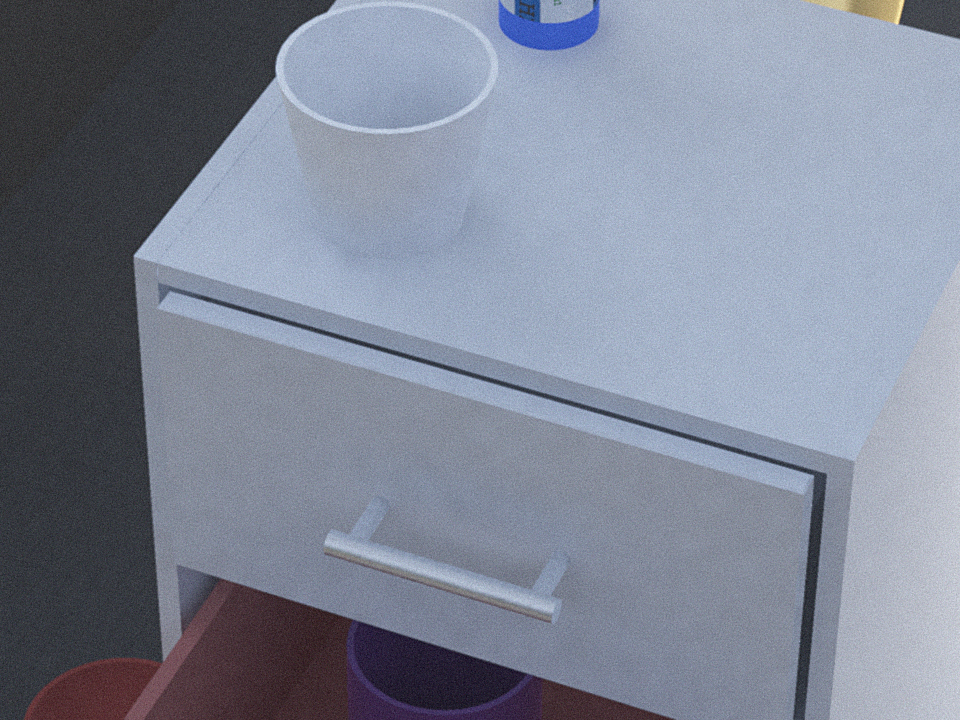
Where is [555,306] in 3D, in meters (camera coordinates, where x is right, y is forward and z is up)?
(0.031, 1.500, 0.022)

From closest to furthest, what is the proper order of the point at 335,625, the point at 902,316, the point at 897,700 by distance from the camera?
the point at 902,316, the point at 897,700, the point at 335,625

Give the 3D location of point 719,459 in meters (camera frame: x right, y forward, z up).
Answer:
(0.095, 1.449, -0.039)

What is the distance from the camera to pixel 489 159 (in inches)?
61.98

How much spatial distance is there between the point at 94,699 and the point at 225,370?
0.51 metres

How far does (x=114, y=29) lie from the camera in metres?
2.43

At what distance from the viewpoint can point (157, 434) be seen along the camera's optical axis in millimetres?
1585

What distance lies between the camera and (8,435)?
218.1 centimetres

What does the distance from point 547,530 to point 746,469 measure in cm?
10.2

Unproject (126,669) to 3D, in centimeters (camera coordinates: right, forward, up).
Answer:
(-19.1, 198.3, -16.7)

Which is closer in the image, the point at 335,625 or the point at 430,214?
the point at 430,214

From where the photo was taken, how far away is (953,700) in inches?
71.75

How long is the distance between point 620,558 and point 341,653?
33.1cm

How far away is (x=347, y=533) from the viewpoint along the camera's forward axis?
1557mm

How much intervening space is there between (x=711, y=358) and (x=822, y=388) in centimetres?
4.7

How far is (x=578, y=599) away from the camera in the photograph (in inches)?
60.01

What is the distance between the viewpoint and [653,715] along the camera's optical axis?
5.803ft

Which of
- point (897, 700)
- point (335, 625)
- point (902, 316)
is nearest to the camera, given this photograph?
point (902, 316)

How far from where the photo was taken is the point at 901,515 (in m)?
1.55

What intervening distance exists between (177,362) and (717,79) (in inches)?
10.87

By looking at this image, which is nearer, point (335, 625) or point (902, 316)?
point (902, 316)

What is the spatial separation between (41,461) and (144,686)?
0.23m
